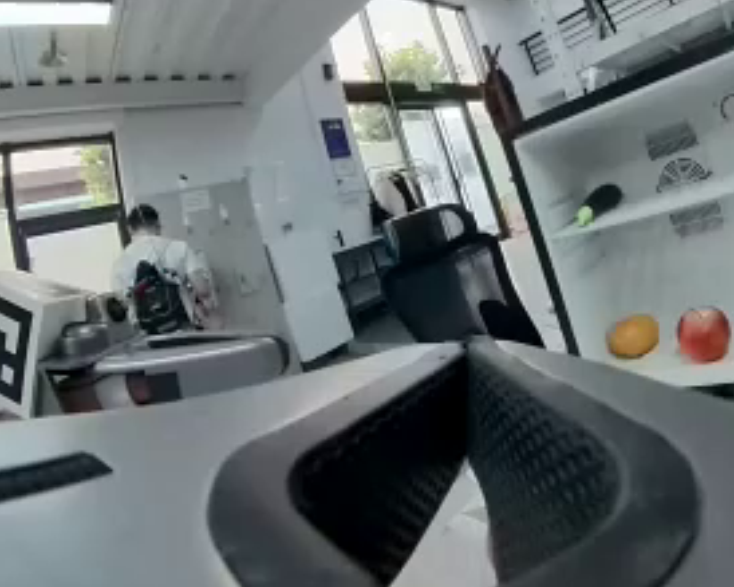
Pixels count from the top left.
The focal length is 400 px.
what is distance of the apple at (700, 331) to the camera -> roughly 0.47 metres
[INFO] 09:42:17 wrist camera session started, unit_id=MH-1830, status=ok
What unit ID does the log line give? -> The unit ID is MH-1830.
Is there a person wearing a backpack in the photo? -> Yes, a person in the background is wearing a backpack.
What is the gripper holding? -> Nothing.
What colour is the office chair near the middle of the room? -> The office chair is black.
